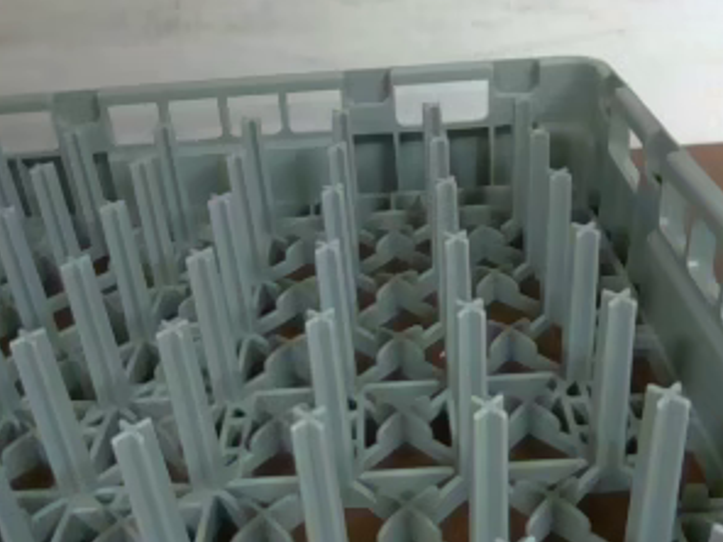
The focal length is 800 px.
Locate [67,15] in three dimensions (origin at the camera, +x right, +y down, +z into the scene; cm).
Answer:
(-21.2, -18.5, 57.8)

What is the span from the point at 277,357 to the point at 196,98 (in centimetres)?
21.8

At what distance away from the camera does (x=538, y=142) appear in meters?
0.471

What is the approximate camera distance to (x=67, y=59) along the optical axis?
23.41 inches

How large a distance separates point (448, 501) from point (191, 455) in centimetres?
10.1

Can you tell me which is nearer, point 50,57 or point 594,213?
point 594,213

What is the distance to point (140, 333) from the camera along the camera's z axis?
0.416m

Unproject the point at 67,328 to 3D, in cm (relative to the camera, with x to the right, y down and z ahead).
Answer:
(-16.0, 3.1, 43.9)

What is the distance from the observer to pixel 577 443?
32.6 centimetres

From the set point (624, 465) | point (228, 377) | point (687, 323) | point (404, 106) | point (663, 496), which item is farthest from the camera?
point (404, 106)

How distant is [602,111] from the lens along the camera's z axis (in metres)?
0.467

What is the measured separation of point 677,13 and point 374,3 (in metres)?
0.221

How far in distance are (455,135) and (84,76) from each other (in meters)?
0.287

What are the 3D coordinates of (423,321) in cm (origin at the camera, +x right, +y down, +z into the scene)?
(3.3, 2.6, 41.9)

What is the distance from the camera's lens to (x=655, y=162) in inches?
14.64

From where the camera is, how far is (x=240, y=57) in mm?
590

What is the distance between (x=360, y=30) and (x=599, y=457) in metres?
0.378

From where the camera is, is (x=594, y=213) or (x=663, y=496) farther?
(x=594, y=213)

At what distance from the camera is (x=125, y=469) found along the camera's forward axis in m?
0.248

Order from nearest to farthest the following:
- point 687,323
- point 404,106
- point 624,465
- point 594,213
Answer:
point 624,465 < point 687,323 < point 594,213 < point 404,106

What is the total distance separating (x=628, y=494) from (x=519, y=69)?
29.3cm

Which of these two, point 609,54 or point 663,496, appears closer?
point 663,496

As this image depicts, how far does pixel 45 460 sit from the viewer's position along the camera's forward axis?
34.8cm
